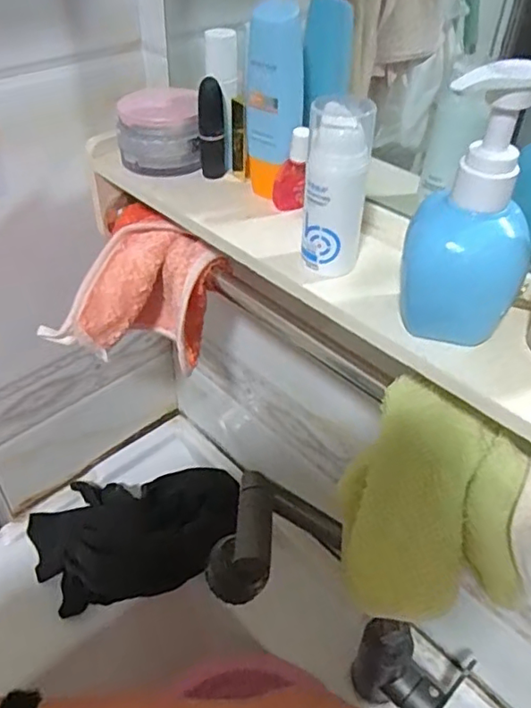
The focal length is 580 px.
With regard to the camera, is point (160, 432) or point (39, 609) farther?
point (160, 432)

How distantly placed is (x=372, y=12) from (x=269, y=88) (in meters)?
0.634

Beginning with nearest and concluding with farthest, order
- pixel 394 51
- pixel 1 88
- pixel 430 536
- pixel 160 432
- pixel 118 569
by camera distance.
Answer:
pixel 430 536, pixel 1 88, pixel 118 569, pixel 160 432, pixel 394 51

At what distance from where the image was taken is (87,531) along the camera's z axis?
687mm

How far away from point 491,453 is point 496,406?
4.6 cm

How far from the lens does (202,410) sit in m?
0.854

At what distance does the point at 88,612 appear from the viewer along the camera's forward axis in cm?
68.4

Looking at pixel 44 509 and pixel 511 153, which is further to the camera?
pixel 44 509

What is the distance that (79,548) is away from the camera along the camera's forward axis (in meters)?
0.678

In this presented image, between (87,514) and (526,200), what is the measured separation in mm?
593

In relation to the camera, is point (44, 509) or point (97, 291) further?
point (44, 509)

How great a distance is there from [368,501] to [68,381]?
0.427 metres

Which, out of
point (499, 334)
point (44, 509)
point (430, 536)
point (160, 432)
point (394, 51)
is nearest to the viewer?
point (499, 334)

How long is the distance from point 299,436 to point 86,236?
314 mm

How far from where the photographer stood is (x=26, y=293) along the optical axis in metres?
0.586

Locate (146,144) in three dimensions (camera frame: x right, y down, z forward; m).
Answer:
(-0.096, -0.169, 0.454)

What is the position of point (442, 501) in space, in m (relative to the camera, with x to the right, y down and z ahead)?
(0.105, 0.087, 0.349)

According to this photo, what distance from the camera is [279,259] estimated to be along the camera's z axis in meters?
0.381

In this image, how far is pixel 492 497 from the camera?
328 millimetres

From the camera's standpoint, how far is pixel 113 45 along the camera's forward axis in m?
0.522

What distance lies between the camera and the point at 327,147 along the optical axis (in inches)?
12.41

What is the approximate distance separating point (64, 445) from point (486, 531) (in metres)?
0.557

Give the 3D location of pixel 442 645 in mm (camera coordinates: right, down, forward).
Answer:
(184, 305, 620)
